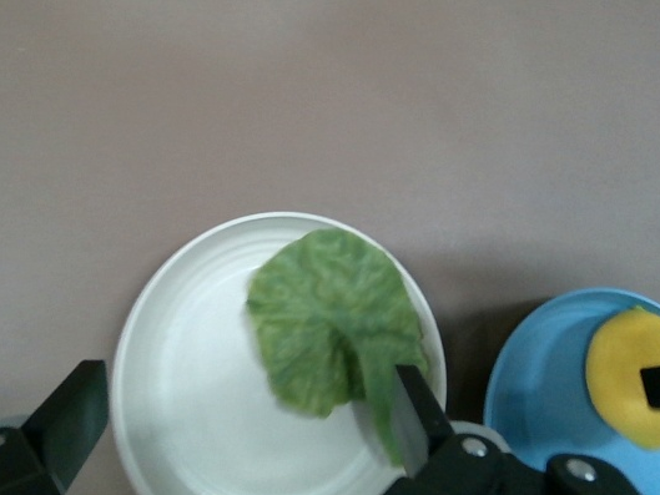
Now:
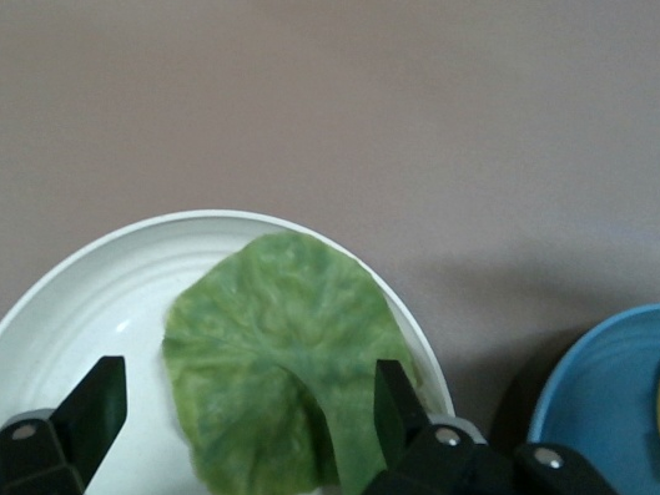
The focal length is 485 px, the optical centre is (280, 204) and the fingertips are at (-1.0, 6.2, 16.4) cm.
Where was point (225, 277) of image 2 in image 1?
[289, 258]
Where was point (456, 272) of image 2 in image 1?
[451, 256]
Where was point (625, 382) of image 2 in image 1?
[566, 340]
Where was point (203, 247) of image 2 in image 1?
[274, 236]
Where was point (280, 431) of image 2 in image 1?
[326, 364]
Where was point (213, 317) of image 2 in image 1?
[282, 286]
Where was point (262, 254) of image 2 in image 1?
[317, 244]
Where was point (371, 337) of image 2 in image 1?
[390, 304]
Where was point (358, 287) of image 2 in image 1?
[384, 270]
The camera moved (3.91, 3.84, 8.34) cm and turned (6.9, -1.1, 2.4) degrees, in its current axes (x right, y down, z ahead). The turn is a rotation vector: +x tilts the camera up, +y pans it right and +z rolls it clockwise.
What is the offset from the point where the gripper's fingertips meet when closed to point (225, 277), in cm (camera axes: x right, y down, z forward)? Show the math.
Match in image 1: (289, 258)
Lens distortion: small
With the camera's turn undone = (289, 258) rotated by (-6.9, 1.1, -2.4) degrees = (302, 318)
Shift in x = 302 - 225 = 77 px
Pixels from centre = 302 - 280 = 22 px
Depth = (focal length × move right - pixels from centre × move ahead) / shift = (485 × 3.91 - 22 × 8.34) / 77 = (1896.35 - 183.48) / 77 = 1712.87 / 77 = 22.2 cm
Right of the camera = (x - centre x) × depth / focal length = (225 - 280) × 22.2 / 485 = -2.5 cm
Down from the camera = (y - centre y) × depth / focal length = (277 - 204) × 22.2 / 485 = 3.3 cm
From the fingertips = (right, down, depth) - fingertips = (-2.5, 3.3, 22.2) - (-1.0, 6.2, 16.4) = (-1.5, -2.9, 5.8) cm
Is that point where the fingertips would close? no
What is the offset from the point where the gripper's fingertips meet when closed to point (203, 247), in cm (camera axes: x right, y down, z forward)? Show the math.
Match in image 1: (274, 236)
Lens distortion: small
With the camera's turn undone = (274, 236) rotated by (-6.9, 1.1, -2.4) degrees = (286, 295)
Shift in x = 286 - 203 = 83 px
Pixels from centre = 286 - 280 = 6 px
Depth = (focal length × move right - pixels from centre × move ahead) / shift = (485 × 3.91 - 6 × 8.34) / 83 = (1896.35 - 50.04) / 83 = 1846.31 / 83 = 22.2 cm
Right of the camera = (x - centre x) × depth / focal length = (203 - 280) × 22.2 / 485 = -3.5 cm
Down from the camera = (y - centre y) × depth / focal length = (247 - 204) × 22.2 / 485 = 2.0 cm
From the fingertips = (right, down, depth) - fingertips = (-3.5, 2.0, 22.2) - (-1.0, 6.2, 16.4) = (-2.5, -4.2, 5.8) cm
Is that point where the fingertips would close? no
